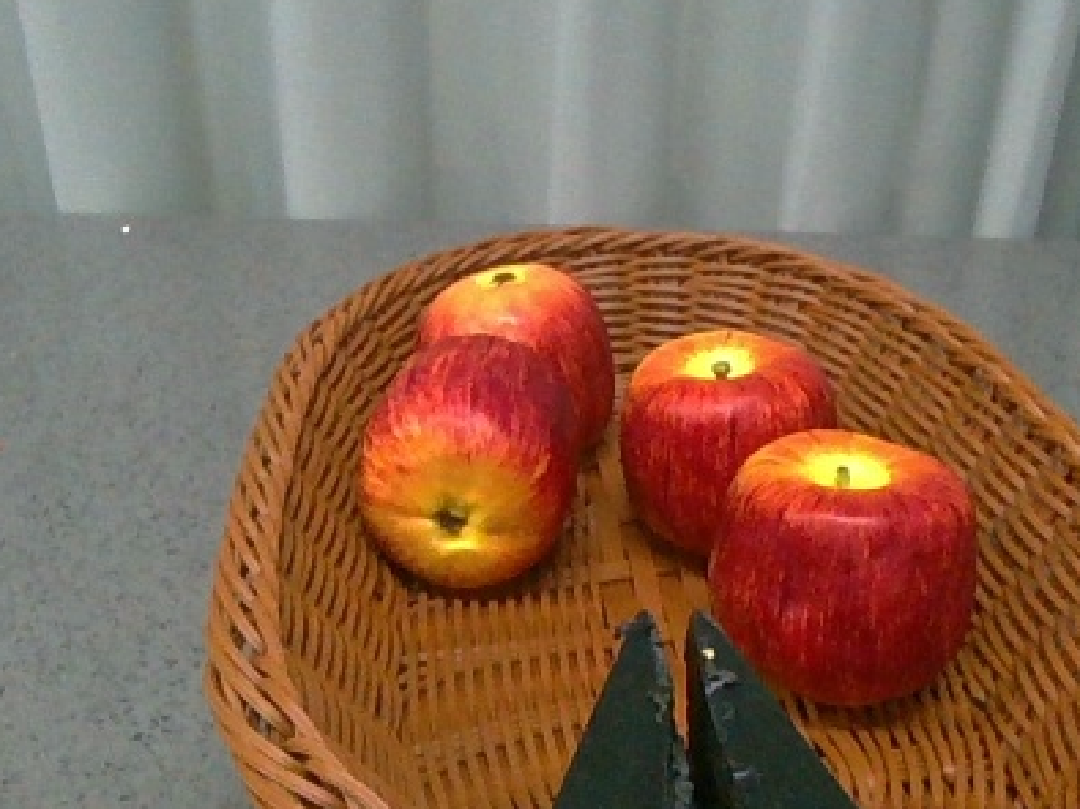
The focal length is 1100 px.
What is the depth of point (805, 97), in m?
0.634
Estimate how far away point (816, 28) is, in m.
0.612
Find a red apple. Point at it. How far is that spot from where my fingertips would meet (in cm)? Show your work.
Where the fingertips would meet: at (647, 631), depth ≈ 10.2 cm
Red apple: at (471, 438), depth ≈ 30.4 cm
Ahead = object depth − fingertip depth = 30.4 − 10.2 = 20.2 cm
Right of the fingertips ≈ -3.1 cm
Down from the fingertips ≈ -1.1 cm
Distance = √(ahead² + right² + down²) = √(20.2² + (-3.1)² + (-1.1)²) = 20.5 cm
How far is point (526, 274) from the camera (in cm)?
38.3
